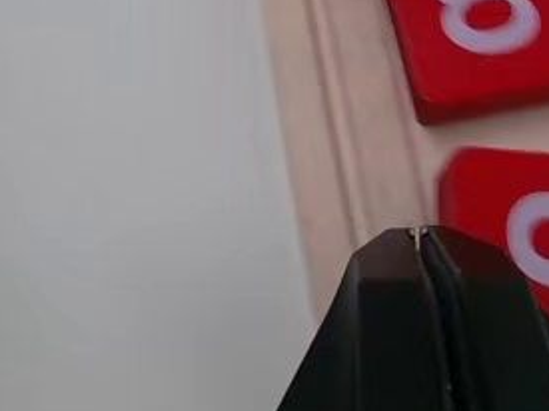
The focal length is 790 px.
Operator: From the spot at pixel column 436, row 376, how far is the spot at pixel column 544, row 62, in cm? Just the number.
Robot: 5.8
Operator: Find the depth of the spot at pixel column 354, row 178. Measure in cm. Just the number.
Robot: 11.8
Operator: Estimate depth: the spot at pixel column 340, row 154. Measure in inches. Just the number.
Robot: 4.7
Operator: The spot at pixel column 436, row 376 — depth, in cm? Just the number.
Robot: 6.7
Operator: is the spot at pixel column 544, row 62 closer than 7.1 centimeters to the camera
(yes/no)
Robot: no
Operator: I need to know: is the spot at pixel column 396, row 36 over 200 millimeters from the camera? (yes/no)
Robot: no
